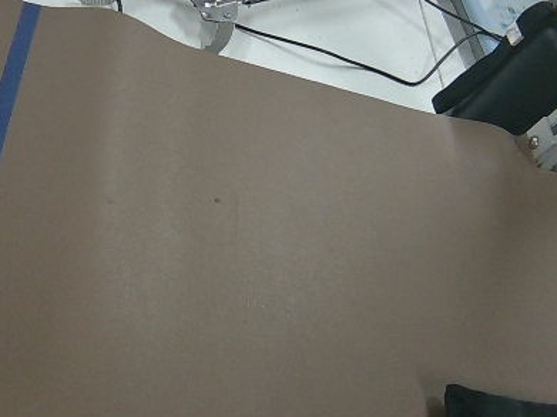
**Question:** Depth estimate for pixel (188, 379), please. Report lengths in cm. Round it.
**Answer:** 31 centimetres

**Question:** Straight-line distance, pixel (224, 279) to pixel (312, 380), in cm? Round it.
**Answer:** 7 centimetres

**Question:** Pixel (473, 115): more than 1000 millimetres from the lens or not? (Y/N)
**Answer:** N

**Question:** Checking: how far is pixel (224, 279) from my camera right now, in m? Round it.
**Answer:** 0.34 metres

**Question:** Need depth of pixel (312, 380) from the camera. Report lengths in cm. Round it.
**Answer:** 33 centimetres

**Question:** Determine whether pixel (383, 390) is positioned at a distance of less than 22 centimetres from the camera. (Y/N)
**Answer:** N

